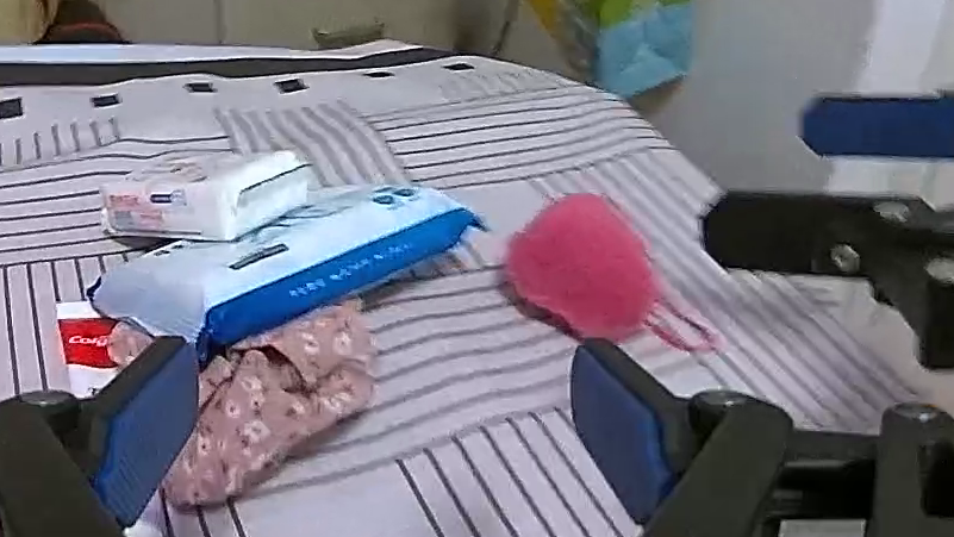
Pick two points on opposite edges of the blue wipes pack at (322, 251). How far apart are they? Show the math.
Actual size ≈ 12.5 cm
Edges: (128, 320), (458, 203)
Size in pixels = sqrt((458 - 128)^2 + (320 - 203)^2) = 350 px
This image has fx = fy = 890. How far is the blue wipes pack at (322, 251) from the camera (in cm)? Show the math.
Distance from the camera = focal length * actual size / size in pixels = 890 * 12.5 / 350 = 31.8 cm
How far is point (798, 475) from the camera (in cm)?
8.7
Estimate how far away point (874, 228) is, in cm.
16.1
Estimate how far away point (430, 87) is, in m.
0.506
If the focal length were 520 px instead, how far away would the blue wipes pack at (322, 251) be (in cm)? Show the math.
Distance from the camera = focal length * actual size / size in pixels = 520 * 12.5 / 350 = 18.6 cm
